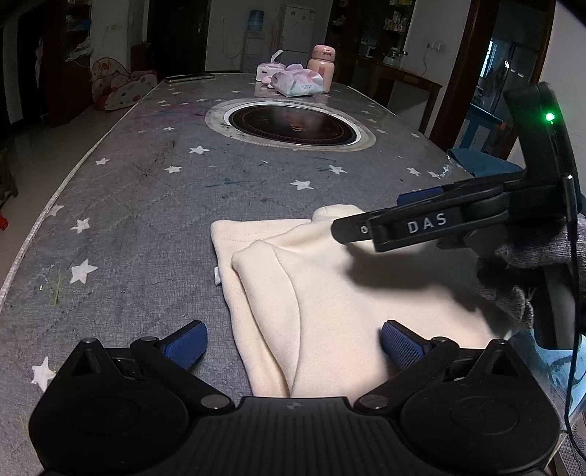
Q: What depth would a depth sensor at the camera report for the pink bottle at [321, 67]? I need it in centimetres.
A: It's roughly 63.9 centimetres from the lens.
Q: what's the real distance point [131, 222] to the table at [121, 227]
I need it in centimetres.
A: The distance is about 1.1 centimetres.
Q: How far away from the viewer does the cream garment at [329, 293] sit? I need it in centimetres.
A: About 16.8 centimetres from the camera.
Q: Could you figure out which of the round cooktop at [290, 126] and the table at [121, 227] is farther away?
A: It would be the round cooktop.
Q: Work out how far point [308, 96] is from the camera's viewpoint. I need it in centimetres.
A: Its depth is about 63.8 centimetres.
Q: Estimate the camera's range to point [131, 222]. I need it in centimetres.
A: Roughly 21.3 centimetres.
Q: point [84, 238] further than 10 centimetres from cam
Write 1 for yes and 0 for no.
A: 1
